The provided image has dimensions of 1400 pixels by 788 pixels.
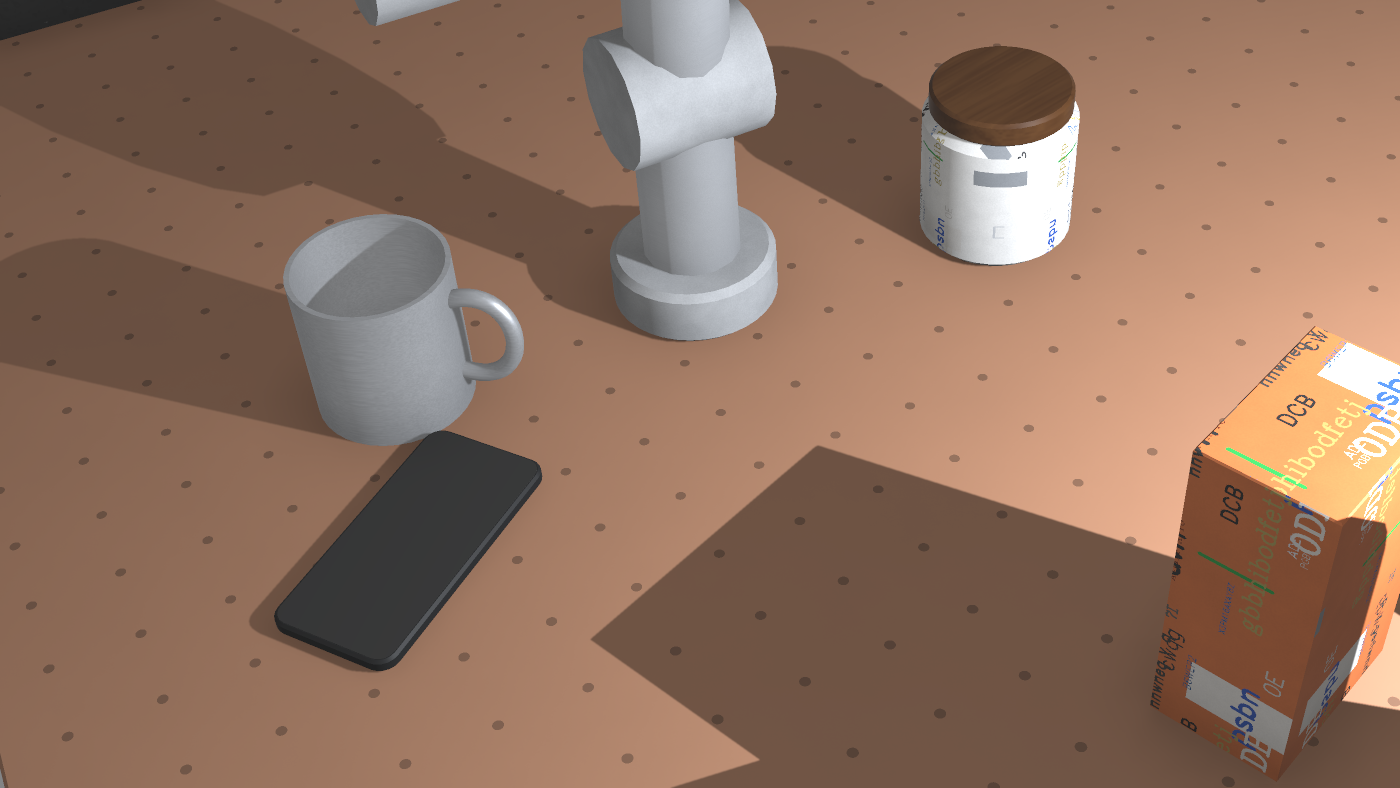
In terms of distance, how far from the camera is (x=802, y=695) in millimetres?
868

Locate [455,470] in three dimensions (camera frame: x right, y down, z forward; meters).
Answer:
(-0.130, 0.041, 0.980)

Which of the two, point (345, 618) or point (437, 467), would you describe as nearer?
point (345, 618)

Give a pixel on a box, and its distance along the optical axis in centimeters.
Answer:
[1286,554], 73.1 centimeters

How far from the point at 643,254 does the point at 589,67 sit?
0.122m

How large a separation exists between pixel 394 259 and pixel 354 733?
286mm

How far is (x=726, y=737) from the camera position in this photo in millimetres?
853

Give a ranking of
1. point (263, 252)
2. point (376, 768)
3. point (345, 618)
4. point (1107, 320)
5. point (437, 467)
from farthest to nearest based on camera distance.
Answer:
point (263, 252)
point (1107, 320)
point (437, 467)
point (345, 618)
point (376, 768)

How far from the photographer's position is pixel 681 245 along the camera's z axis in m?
1.030

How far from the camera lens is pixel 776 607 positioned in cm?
90.8

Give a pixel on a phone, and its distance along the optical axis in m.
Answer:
(408,550), 0.940 m

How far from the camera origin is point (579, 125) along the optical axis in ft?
4.002

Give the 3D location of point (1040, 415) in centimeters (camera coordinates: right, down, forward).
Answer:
(18.4, 1.2, 99.4)

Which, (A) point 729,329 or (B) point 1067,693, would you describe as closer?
(B) point 1067,693

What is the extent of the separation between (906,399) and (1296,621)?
11.99 inches

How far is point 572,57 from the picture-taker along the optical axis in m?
1.280

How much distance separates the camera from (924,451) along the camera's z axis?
3.214ft

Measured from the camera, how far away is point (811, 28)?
4.225 feet

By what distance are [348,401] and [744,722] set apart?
11.39 inches
